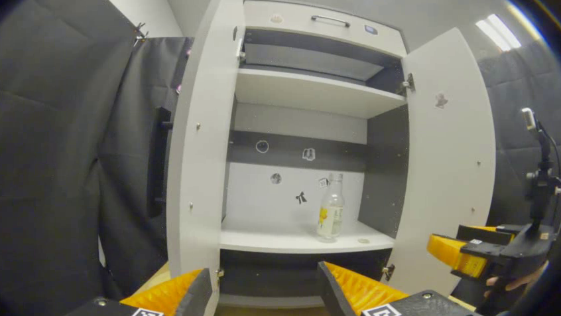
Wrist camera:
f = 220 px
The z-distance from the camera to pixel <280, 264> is 28.2 inches.
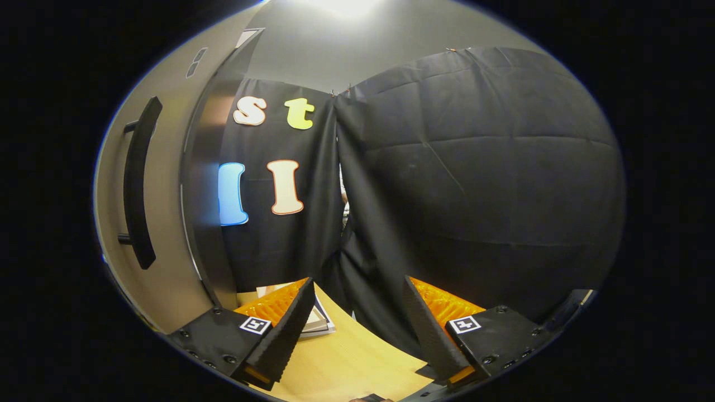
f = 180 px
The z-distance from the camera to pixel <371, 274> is 35.3 inches.
